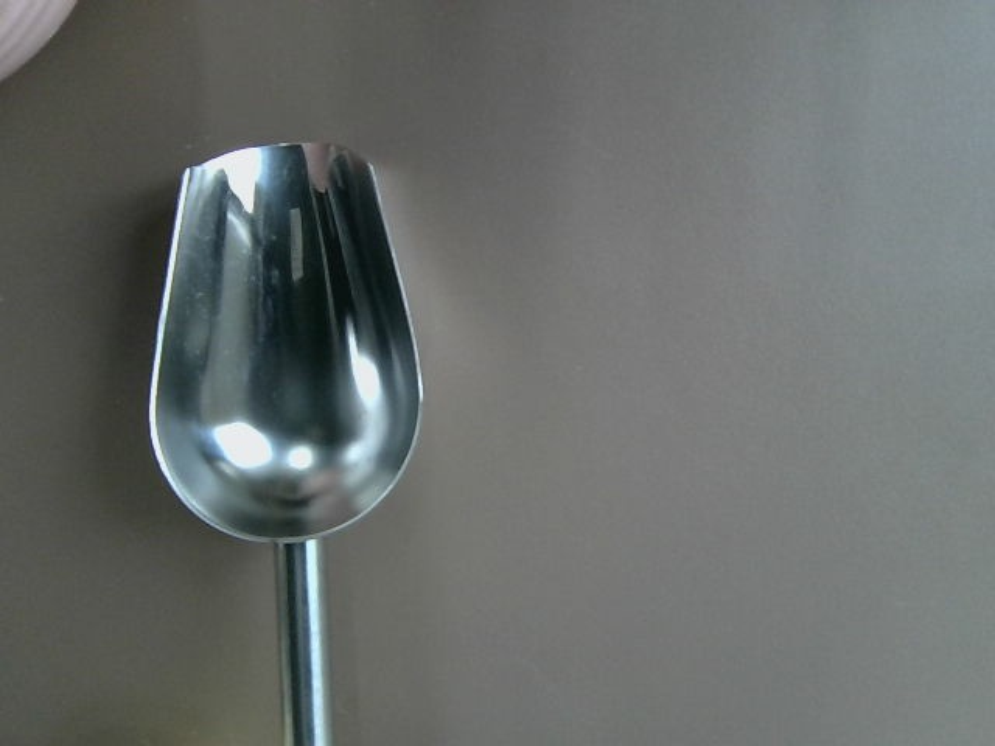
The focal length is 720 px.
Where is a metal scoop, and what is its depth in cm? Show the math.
Position in the image: (288, 390)
Endpoints: (149, 424), (410, 458)
Size in the image = √((410 - 149)² + (458 - 424)²) = 263 px
Actual size ≈ 9.1 cm
Depth = focal length × actual size / size in the image = 720 × 9.1 / 263 = 24.9 cm
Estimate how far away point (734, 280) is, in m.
0.276
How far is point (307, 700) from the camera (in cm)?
26.1
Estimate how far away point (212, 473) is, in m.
0.254
